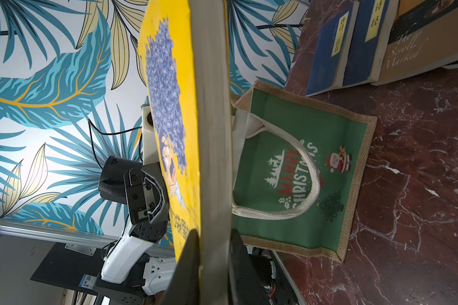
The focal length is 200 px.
the brown-and-dark paperback at (436, 14) vertical alignment error from the gripper axis, hand camera (meters; positive means up):
+0.095
the brown-and-dark paperback at (436, 14) left/right from fingers (meters; use signs: + is right):
+0.317
the brown-and-dark paperback at (436, 14) ahead of fingertips along the gripper's axis (meters):
0.259
